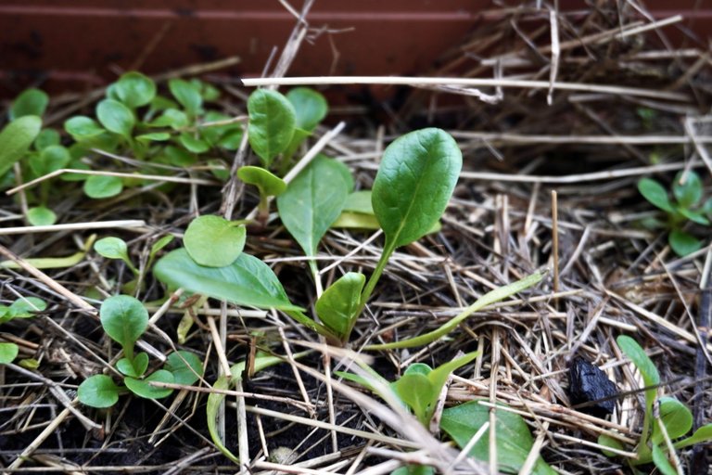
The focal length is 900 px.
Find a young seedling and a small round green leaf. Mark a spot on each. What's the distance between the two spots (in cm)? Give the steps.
Young seedling: at (414, 385), depth ≈ 24.0 cm
Small round green leaf: at (415, 184), depth ≈ 26.9 cm
Difference in the image plane ≈ 5.5 cm
Depth difference = 26.9 - 24.0 = 2.9 cm
Straight-line distance = √(difference in the image plane² + depth difference²) = √(5.5² + 2.9²) = 6.2 cm
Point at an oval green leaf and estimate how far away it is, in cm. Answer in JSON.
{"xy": [225, 280], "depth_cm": 25.1}
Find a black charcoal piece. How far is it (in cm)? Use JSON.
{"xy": [591, 389], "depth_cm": 25.9}
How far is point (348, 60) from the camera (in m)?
0.349
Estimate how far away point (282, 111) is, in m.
0.284
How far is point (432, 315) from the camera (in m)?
0.277
